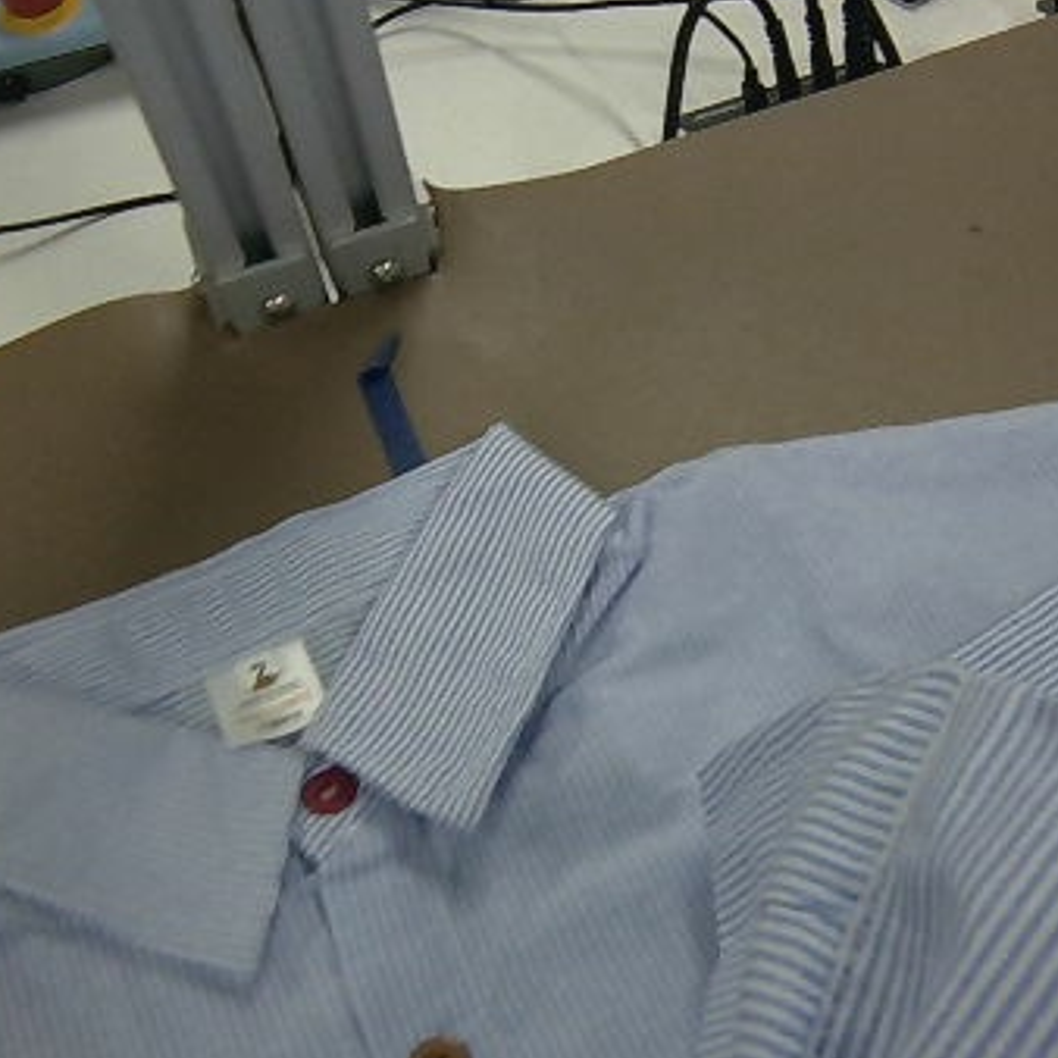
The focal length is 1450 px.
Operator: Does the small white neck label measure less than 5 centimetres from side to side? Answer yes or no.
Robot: Yes.
